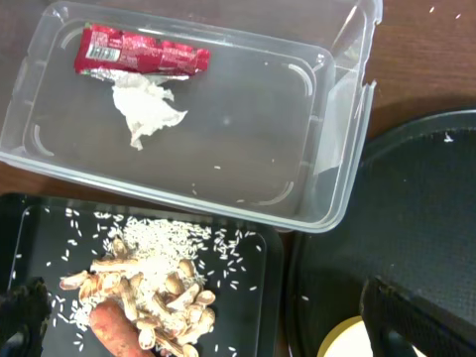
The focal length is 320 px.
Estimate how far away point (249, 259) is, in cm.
30.9
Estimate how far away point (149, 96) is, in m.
0.297
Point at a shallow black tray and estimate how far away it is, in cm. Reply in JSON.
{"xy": [27, 231], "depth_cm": 32.9}
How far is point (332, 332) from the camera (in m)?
0.276
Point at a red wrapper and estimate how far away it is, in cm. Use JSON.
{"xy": [120, 50], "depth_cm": 33.8}
